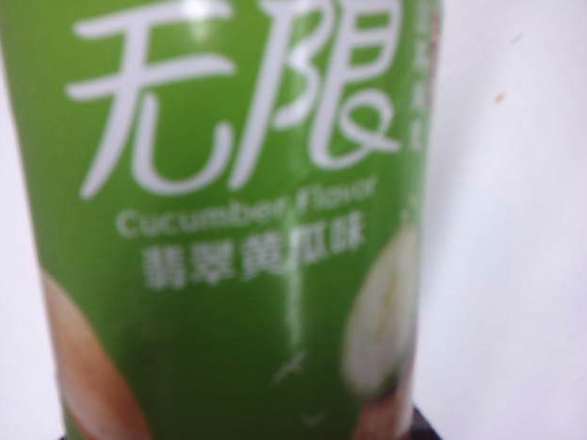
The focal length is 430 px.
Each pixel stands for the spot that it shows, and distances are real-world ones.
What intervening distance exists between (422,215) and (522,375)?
82mm

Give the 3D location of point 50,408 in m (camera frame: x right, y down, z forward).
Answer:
(-0.144, 0.112, 0.259)

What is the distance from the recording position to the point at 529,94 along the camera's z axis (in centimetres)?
16.4

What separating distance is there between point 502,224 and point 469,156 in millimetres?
31

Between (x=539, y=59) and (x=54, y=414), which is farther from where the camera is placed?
(x=54, y=414)

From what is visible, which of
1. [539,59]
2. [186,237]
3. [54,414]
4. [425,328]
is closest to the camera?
[186,237]

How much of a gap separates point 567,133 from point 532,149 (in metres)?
0.01

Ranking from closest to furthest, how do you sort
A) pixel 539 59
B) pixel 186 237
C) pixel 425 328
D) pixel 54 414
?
pixel 186 237
pixel 539 59
pixel 425 328
pixel 54 414

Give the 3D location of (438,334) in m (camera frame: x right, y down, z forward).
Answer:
(0.064, 0.051, 0.191)

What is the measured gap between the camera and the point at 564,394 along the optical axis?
0.18 meters

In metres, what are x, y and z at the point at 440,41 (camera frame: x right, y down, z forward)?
(0.057, -0.069, 0.166)

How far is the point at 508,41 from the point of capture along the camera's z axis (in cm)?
16.2

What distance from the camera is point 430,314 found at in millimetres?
190

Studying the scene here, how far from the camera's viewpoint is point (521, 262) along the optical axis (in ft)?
0.58

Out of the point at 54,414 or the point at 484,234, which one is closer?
the point at 484,234

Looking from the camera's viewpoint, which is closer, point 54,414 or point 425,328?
point 425,328

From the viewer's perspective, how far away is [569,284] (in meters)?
0.17

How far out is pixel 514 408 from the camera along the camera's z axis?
18.8cm

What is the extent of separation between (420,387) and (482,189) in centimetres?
9.4

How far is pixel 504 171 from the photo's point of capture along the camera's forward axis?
0.17 metres

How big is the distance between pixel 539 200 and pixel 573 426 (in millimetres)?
100

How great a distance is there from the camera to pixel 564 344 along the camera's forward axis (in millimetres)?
177
